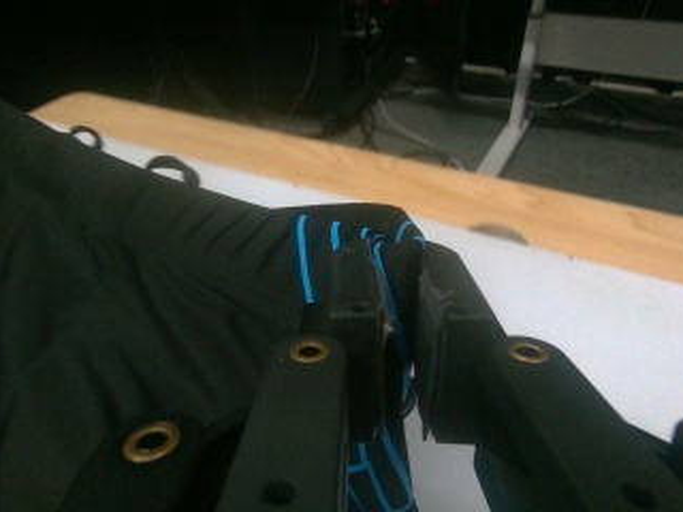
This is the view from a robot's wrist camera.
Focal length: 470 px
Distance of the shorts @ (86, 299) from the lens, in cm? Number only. 26.6
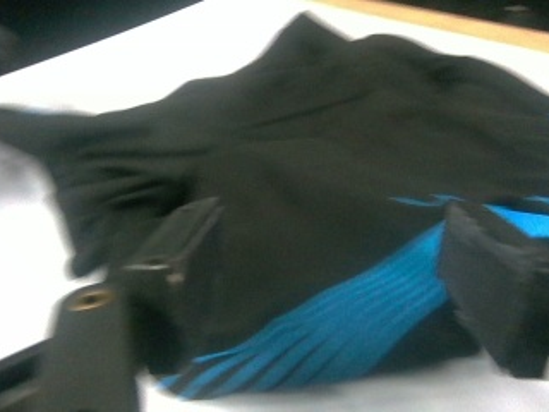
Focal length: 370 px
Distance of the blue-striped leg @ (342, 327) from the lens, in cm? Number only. 15.6
